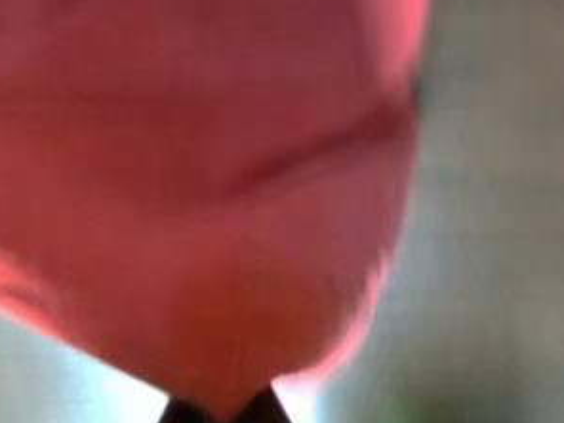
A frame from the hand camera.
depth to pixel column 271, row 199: 0.246 m
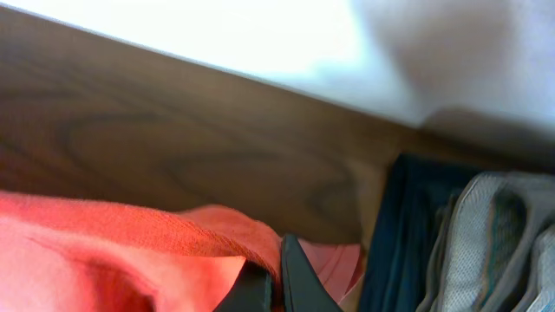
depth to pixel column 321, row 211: 0.244 m
